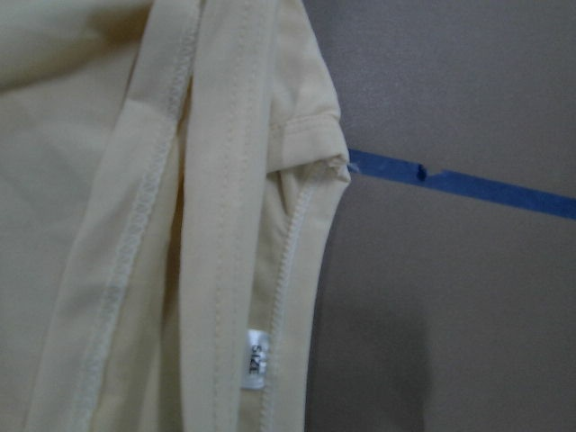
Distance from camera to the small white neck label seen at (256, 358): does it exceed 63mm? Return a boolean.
true
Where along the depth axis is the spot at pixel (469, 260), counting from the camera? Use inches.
6.9
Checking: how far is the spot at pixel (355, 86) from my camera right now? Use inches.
7.1
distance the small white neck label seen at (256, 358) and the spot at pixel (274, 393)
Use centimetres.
1.3
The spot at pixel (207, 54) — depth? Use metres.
0.149
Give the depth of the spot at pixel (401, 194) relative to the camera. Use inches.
6.9
